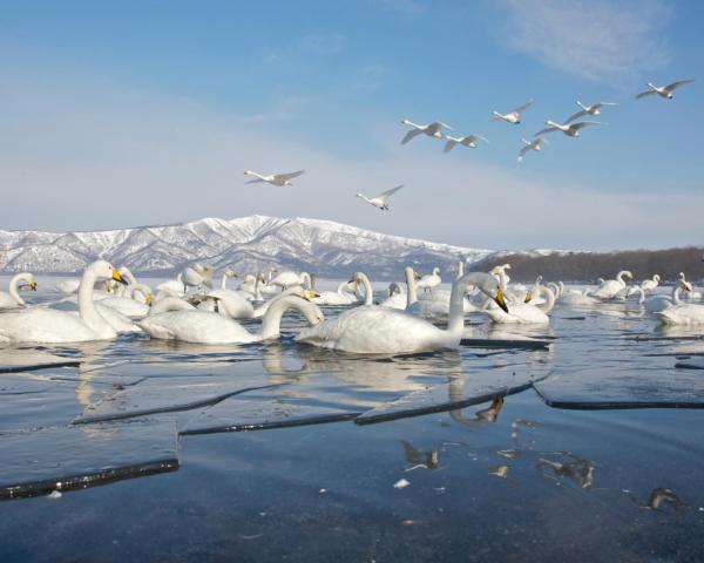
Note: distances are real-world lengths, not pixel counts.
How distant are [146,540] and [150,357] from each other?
6601 mm

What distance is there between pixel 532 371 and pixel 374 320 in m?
2.31

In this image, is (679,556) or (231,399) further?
(231,399)

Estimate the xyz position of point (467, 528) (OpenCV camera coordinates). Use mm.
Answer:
(488, 1043, 2875)

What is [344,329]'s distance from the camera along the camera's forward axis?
9.27m

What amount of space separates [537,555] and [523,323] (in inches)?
520

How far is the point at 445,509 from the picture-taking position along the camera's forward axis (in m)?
3.07

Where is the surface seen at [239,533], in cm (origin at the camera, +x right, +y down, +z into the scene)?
(-46, 104, 282)

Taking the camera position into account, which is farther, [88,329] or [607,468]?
[88,329]

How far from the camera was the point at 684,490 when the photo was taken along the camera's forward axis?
3.30m

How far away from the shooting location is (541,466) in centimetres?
369

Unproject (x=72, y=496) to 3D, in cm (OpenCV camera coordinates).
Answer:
(-134, 103, 326)

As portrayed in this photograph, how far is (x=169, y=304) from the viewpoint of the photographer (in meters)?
12.6

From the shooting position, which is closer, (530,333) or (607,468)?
(607,468)

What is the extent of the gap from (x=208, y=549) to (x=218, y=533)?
149 mm

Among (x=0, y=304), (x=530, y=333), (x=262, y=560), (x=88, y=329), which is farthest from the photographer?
(x=0, y=304)

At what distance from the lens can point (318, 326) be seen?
9.90m

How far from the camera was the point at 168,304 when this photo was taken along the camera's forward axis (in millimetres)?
12578

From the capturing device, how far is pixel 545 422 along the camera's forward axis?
15.7 ft

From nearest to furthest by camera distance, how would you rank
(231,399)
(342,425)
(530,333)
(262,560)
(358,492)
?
(262,560) < (358,492) < (342,425) < (231,399) < (530,333)

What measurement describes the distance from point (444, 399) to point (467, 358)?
3.53 meters

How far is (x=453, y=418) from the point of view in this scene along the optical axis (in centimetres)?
493

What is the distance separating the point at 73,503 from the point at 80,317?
8.68 m
